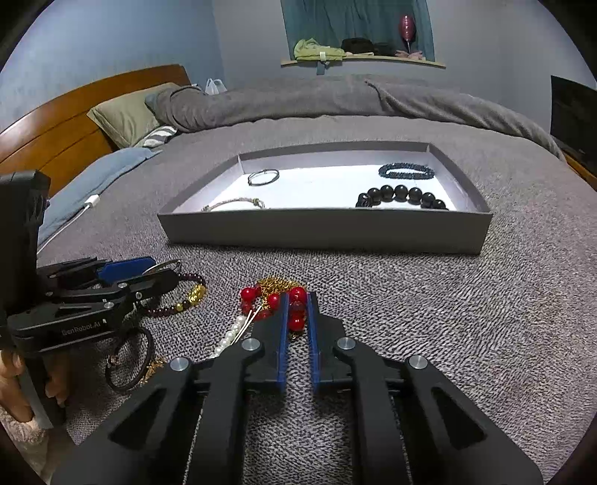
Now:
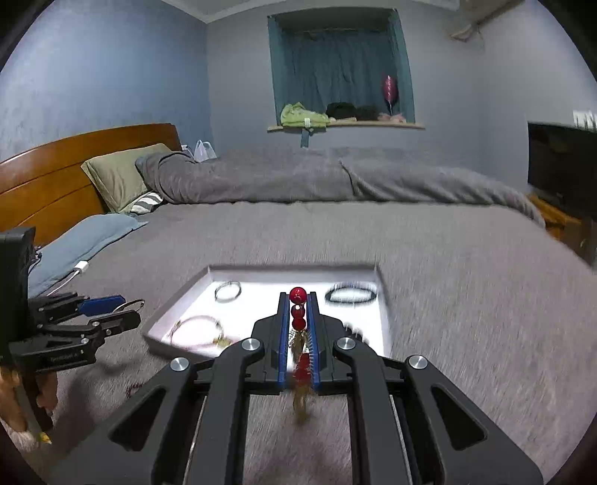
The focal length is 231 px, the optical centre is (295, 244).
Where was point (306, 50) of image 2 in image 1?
out of view
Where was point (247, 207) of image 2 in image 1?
[271, 123]
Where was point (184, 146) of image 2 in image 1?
[194, 85]
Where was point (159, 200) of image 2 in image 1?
[173, 132]
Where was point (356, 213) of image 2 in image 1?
[388, 123]
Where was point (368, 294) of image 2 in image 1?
[425, 173]
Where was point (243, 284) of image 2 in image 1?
[280, 170]
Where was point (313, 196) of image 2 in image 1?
[340, 110]
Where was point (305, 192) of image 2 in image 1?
[331, 106]
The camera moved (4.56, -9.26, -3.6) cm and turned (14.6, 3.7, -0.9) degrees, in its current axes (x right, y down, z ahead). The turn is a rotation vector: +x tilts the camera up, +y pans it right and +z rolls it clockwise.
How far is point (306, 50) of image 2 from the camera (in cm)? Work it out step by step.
Same point in image 1: out of view, so can't triangulate
Estimated depth ~ 214.8 cm
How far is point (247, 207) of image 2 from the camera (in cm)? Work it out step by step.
Same point in image 1: (271, 123)
Lens distortion: too large to triangulate
Estimated depth ~ 81.0 cm
